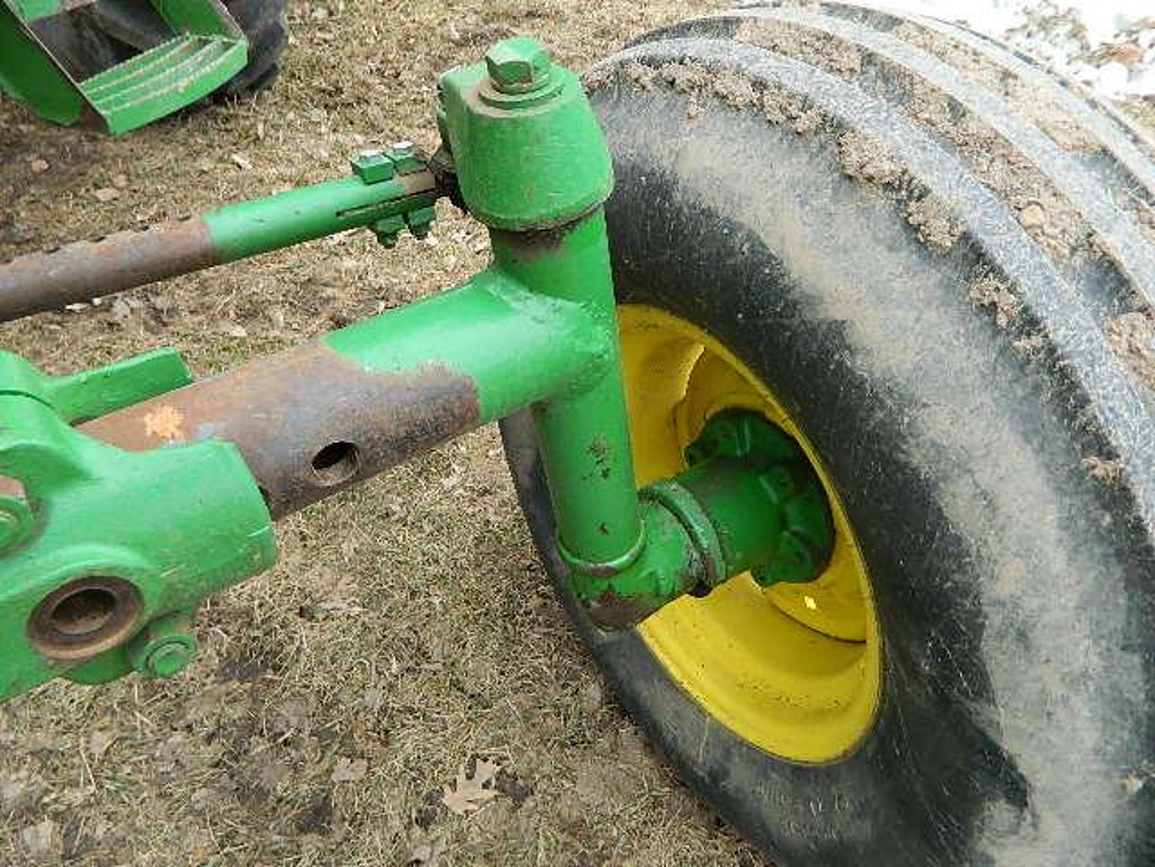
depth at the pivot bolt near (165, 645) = 1.110 m
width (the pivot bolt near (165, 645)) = 0.036 m
